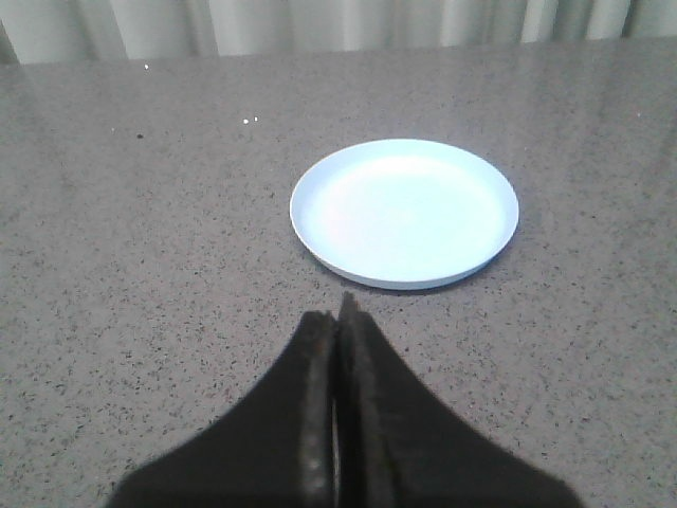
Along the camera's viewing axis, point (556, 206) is 44 centimetres out.
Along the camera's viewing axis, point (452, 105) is 58 centimetres out.
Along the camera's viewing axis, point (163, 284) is 40 centimetres out.
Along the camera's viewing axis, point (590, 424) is 30 centimetres out.
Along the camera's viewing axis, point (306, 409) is 8 centimetres out.
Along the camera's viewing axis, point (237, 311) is 37 centimetres out.
